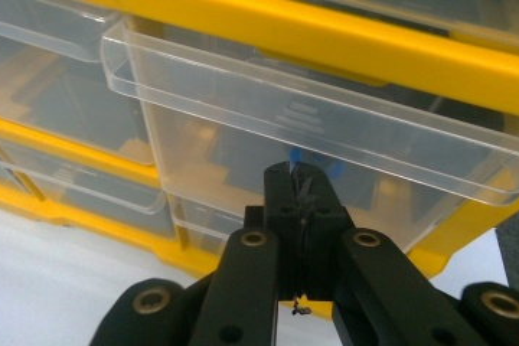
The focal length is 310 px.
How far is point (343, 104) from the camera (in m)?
0.085
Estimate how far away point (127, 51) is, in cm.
9.4
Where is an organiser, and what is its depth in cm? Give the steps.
Pixel: (277, 111)
Edges: (144, 105), (509, 202)
Apparent size = √((509 − 144)² + (202 − 105)²) = 378 px
True size ≈ 12.5 cm
Depth = focal length × true size ÷ apparent size = 310 × 12.5 ÷ 378 = 10.3 cm
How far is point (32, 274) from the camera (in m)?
0.237
